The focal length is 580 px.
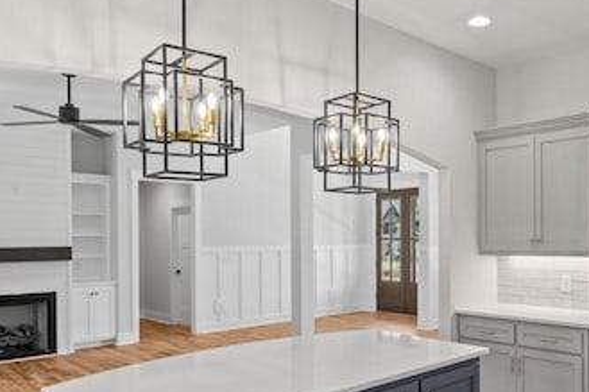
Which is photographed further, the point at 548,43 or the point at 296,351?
the point at 548,43

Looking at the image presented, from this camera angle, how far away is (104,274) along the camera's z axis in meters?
8.54

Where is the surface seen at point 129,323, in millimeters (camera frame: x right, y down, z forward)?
(-2188, 1765, 8303)

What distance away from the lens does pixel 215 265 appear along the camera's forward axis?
29.3 ft

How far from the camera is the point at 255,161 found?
950 cm

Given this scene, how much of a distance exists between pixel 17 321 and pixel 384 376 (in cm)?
667

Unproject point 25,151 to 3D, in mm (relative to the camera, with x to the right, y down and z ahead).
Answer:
(-3133, -502, 7673)

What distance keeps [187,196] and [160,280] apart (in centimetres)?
163

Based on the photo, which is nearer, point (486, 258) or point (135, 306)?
point (486, 258)

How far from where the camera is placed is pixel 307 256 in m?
4.85

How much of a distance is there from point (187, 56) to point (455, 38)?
2628 mm

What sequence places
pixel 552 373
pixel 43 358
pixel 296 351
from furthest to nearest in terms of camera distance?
pixel 43 358 > pixel 552 373 > pixel 296 351

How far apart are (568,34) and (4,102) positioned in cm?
577

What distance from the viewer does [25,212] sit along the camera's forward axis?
7646mm

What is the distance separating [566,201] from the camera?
384 cm

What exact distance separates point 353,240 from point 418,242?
1550 millimetres

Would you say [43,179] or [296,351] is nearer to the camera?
[296,351]

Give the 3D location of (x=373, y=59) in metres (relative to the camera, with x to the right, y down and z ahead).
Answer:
(0.55, -0.92, 3.96)

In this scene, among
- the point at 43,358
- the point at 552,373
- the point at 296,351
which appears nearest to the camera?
the point at 296,351

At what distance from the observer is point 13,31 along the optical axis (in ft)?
8.73

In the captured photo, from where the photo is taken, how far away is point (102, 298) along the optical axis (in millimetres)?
8213

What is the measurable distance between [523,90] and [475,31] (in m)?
0.87

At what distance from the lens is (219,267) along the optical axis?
29.4ft
